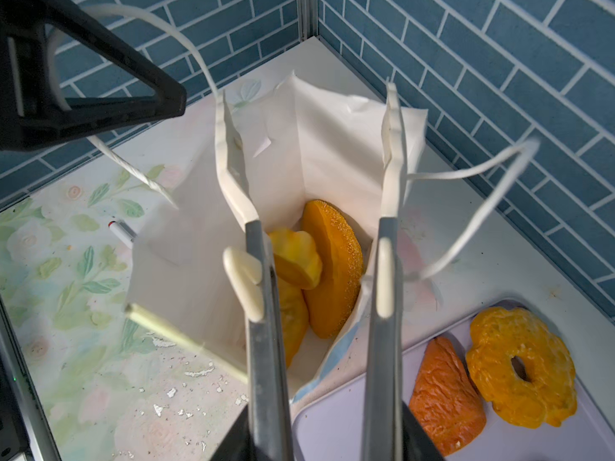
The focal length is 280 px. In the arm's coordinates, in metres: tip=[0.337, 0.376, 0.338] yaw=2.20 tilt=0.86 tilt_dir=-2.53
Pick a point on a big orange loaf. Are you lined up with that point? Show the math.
Big orange loaf: pixel (335, 258)
Where the gripper would land if lowered vertically: (312, 387)
Gap right in the picture ~ 0.024 m
Gap up in the picture ~ 0.126 m
Picture right, in the arm's axes = (cos(yaw), sin(yaw)) = (cos(2.20), sin(2.20)) = (-0.589, 0.808)
Picture up, in the arm's axes = (-sin(yaw), cos(yaw)) = (-0.808, -0.589)
Move = gap right * picture right + gap up * picture up = 0.024 * (-0.589, 0.808) + 0.126 * (-0.808, -0.589) = (-0.116, -0.055) m
New position = tip + move = (0.337, 0.376) + (-0.116, -0.055) = (0.221, 0.321) m
Distance to move = sqrt((-0.116)**2 + (-0.055)**2) = 0.128 m
Lined up (within 0.02 m)? 0.128 >= 0.02, so no
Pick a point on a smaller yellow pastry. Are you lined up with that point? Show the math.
Smaller yellow pastry: pixel (297, 258)
Where the gripper would land if lowered vertically: (312, 387)
Gap right in the picture ~ -0.018 m
Gap up in the picture ~ 0.122 m
Picture right, in the arm's axes = (cos(yaw), sin(yaw)) = (cos(2.20), sin(2.20)) = (-0.589, 0.808)
Picture up, in the arm's axes = (-sin(yaw), cos(yaw)) = (-0.808, -0.589)
Move = gap right * picture right + gap up * picture up = -0.018 * (-0.589, 0.808) + 0.122 * (-0.808, -0.589) = (-0.088, -0.086) m
New position = tip + move = (0.337, 0.376) + (-0.088, -0.086) = (0.249, 0.290) m
Distance to move = sqrt((-0.088)**2 + (-0.086)**2) = 0.123 m
Lined up (within 0.02 m)? 0.123 >= 0.02, so no
